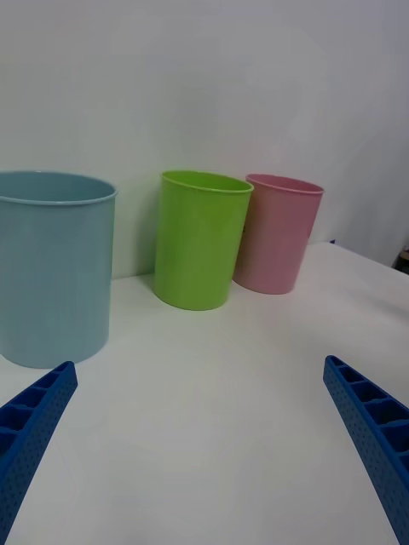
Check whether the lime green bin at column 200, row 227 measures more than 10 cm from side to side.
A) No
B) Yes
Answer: B
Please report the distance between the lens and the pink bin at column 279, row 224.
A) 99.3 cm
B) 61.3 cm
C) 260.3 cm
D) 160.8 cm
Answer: B
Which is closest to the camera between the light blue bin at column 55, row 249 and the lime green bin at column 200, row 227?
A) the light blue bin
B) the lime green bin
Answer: A
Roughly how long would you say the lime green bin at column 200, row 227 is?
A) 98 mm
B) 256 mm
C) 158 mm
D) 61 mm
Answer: B
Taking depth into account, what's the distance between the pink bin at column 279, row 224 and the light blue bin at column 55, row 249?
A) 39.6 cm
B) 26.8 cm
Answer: A
